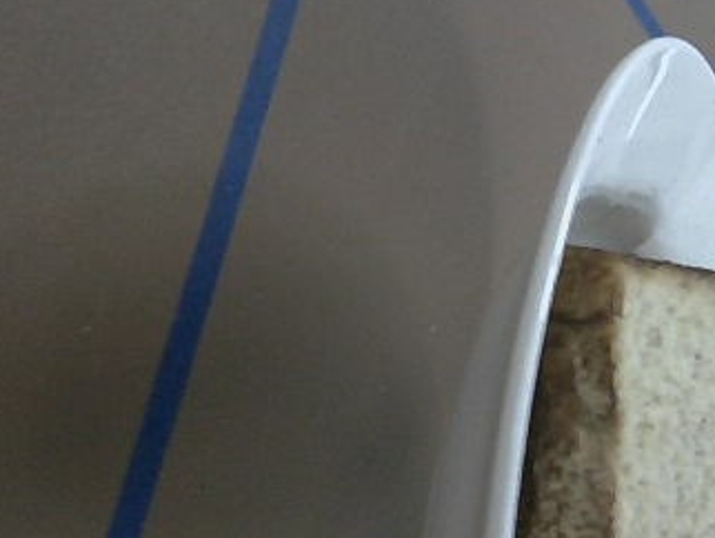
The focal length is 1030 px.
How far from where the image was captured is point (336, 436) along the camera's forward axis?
285 mm

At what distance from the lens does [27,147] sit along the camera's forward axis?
191 mm

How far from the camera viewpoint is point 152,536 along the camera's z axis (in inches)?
9.02

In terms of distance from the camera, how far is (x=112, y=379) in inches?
8.41

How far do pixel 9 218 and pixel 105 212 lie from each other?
0.02 metres

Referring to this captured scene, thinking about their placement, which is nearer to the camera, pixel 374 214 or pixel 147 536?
pixel 147 536

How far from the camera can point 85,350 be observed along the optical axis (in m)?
0.21

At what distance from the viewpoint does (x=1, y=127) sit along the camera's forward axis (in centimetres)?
18.6

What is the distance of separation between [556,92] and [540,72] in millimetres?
17

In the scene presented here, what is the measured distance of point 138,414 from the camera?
8.69 inches

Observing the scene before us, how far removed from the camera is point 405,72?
0.972 ft

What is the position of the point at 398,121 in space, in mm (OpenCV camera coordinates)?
(12, -43, 295)

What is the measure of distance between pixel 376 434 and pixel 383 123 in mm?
89

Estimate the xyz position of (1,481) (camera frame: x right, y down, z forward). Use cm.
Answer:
(-6.5, 3.8, 19.4)

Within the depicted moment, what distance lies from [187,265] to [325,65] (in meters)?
0.07

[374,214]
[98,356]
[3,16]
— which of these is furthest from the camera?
[374,214]

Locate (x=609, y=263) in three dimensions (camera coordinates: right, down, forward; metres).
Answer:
(0.047, -0.001, 0.193)

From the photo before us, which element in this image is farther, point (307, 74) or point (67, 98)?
point (307, 74)

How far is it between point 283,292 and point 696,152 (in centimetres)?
11.5

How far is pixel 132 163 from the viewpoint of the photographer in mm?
212

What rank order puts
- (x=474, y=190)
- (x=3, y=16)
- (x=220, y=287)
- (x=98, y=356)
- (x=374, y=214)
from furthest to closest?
(x=474, y=190)
(x=374, y=214)
(x=220, y=287)
(x=98, y=356)
(x=3, y=16)

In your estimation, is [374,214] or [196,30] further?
[374,214]

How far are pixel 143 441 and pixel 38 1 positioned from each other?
0.304ft
